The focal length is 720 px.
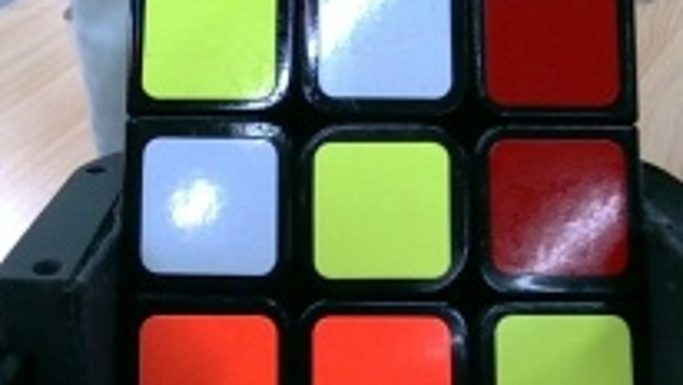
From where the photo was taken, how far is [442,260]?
0.082 metres

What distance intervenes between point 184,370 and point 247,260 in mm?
14

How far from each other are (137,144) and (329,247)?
0.025 meters

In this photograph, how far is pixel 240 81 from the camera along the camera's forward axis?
0.268 feet

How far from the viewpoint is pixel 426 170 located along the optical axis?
0.083m

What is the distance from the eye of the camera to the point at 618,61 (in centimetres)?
8.5

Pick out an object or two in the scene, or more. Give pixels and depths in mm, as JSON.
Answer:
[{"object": "cube", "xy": [382, 230], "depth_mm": 82}]

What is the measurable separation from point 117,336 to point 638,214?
0.061 metres

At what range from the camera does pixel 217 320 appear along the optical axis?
0.265 feet

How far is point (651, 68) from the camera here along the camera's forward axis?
1.011ft

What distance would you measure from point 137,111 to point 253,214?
18 mm

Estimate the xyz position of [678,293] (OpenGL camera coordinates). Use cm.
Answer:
(3.5, -1.1, -7.8)

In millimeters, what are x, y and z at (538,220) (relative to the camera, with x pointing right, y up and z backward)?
(22, -3, -83)

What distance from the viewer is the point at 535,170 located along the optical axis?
8.4 cm

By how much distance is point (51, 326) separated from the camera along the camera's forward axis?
0.228ft
